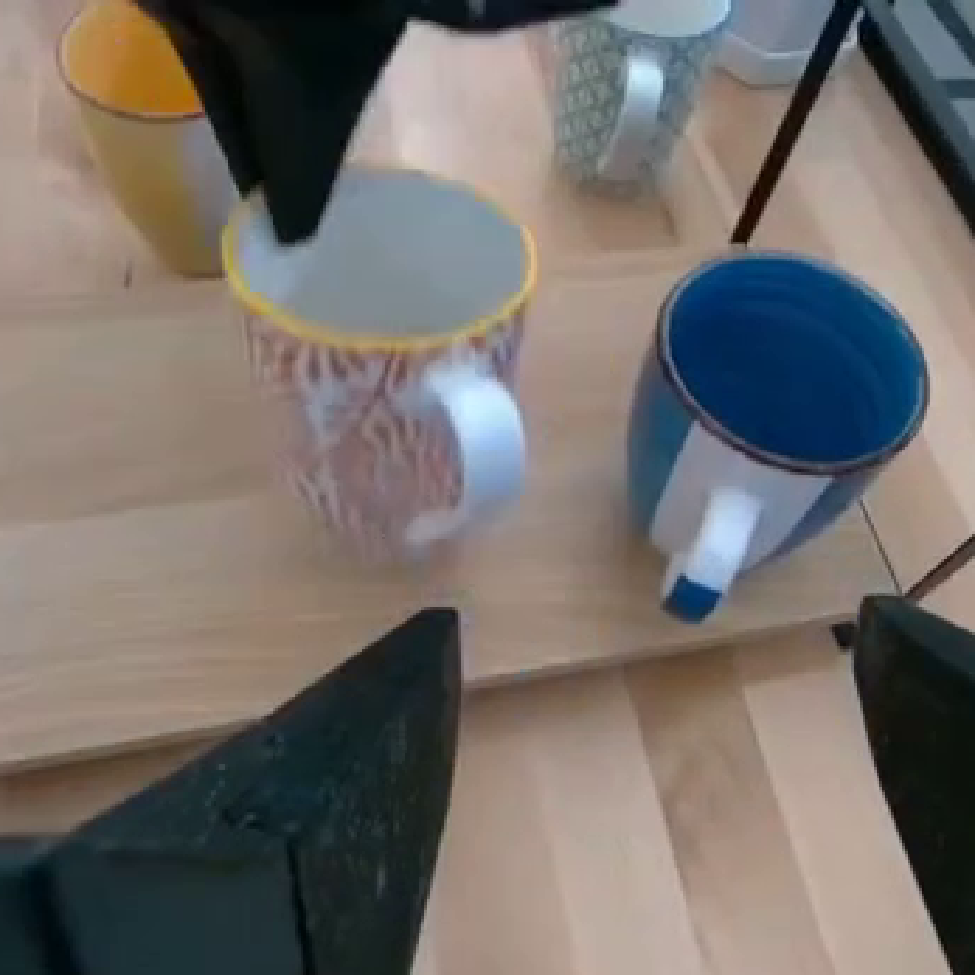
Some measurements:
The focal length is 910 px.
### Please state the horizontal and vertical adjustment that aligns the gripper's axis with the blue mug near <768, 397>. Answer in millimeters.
right: 62 / down: 26

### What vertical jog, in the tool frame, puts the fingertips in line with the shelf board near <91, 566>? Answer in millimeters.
down: 76

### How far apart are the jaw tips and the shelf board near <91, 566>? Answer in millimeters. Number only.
269

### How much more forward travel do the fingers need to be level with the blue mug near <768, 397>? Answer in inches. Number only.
8.9

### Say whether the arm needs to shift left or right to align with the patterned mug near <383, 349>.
left

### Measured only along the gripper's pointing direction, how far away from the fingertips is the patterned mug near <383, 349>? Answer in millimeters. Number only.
122

